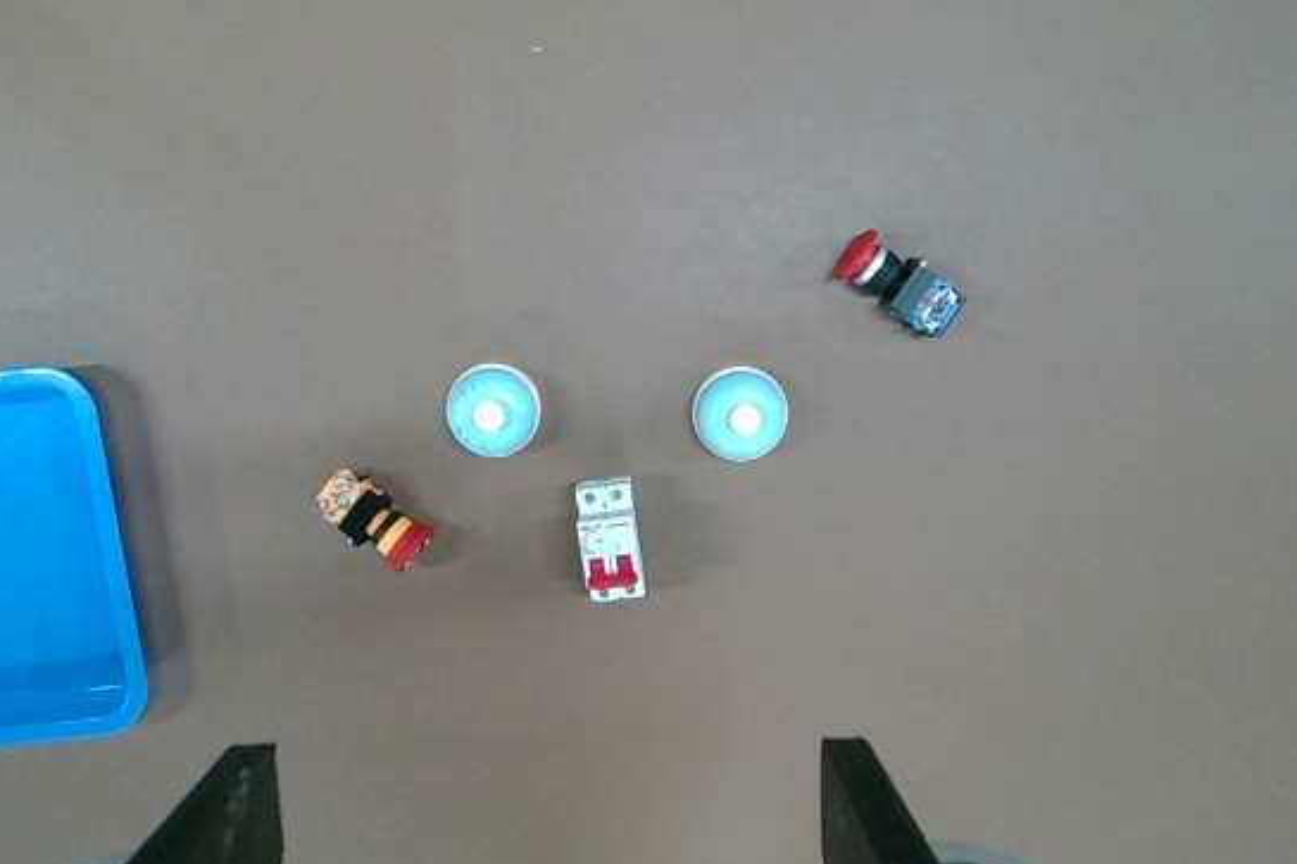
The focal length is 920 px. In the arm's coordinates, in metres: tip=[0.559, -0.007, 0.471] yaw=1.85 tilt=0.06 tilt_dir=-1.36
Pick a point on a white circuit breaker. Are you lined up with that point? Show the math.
White circuit breaker: pixel (608, 503)
Going straight down, the gripper lands at: (631, 432)
Gap right in the image ~ -0.014 m
Gap up in the image ~ -0.041 m
Image right, in the arm's axes = (cos(yaw), sin(yaw)) = (cos(1.85), sin(1.85)) = (-0.276, 0.961)
Image up, in the arm's axes = (-sin(yaw), cos(yaw)) = (-0.961, -0.276)
Move = gap right * image right + gap up * image up = -0.014 * (-0.276, 0.961) + (-0.041) * (-0.961, -0.276) = (0.043, -0.002) m
Goal = tip + move = (0.559, -0.007) + (0.043, -0.002) = (0.602, -0.009) m
Length of the move = sqrt(0.043**2 + (-0.002)**2) = 0.043 m
Lined up (within 0.02 m)? 0.043 >= 0.02, so no
